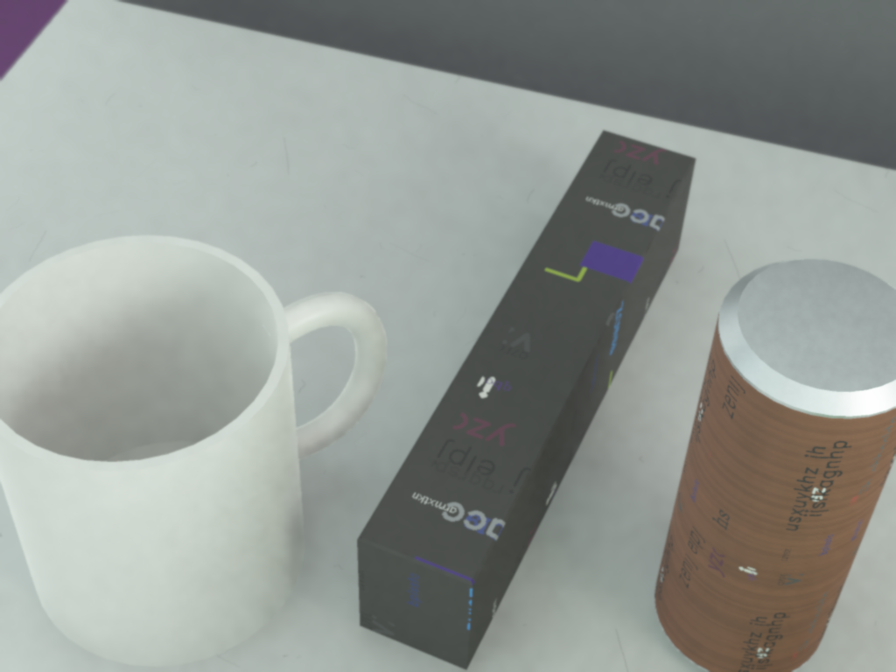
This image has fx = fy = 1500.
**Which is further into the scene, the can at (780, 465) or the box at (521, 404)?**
box

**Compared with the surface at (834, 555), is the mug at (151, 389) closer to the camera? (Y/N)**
N

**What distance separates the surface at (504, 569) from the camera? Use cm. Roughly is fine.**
46

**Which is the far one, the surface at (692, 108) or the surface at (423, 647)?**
surface at (692, 108)

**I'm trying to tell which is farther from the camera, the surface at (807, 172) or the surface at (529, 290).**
surface at (807, 172)

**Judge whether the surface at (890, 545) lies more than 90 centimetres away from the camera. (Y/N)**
N

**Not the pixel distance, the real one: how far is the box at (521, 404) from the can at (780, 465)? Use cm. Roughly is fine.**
11

